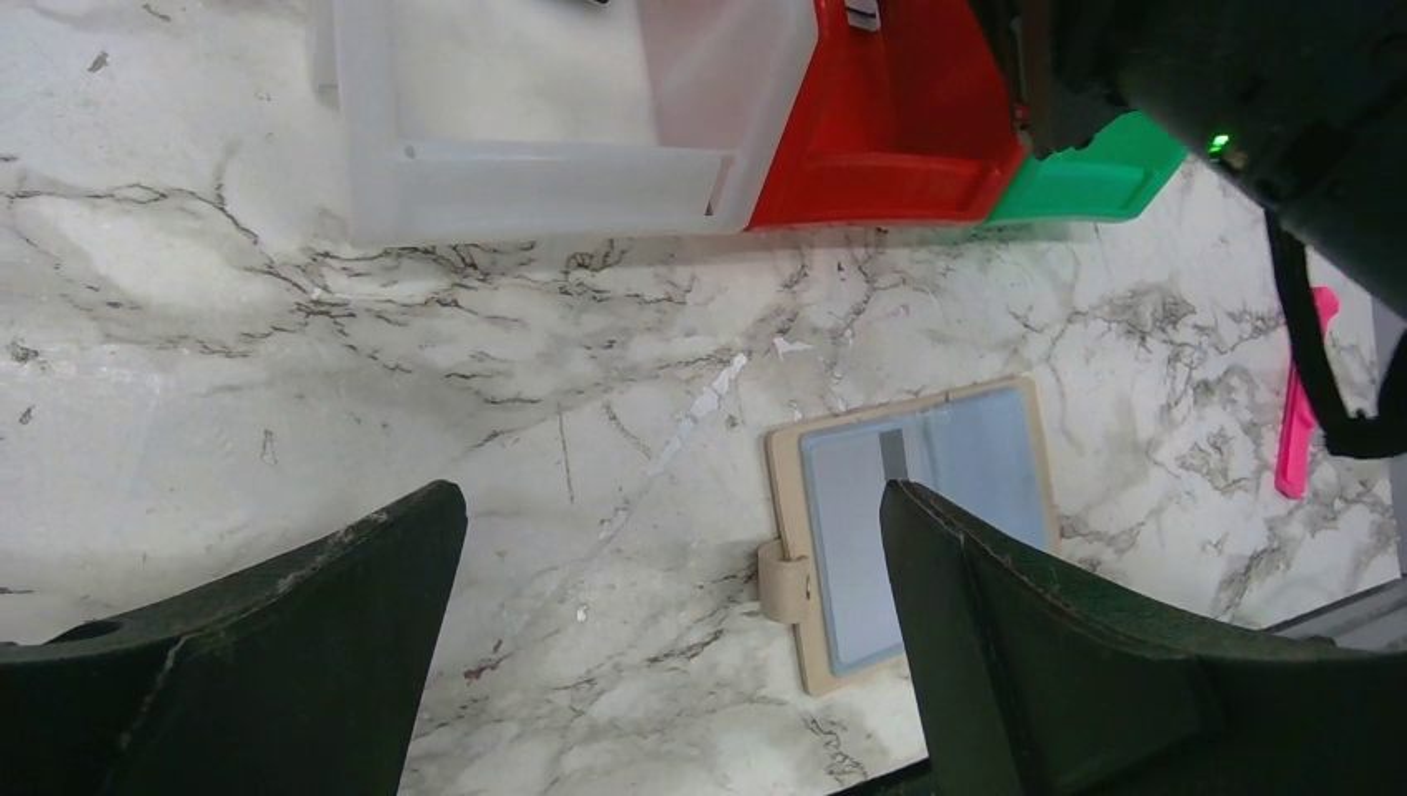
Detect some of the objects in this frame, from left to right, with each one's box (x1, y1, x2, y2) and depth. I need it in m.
white plastic bin: [310, 0, 818, 245]; 0.222 m
red plastic bin: [748, 0, 1025, 229]; 0.313 m
beige framed board: [758, 378, 1059, 695]; 0.329 m

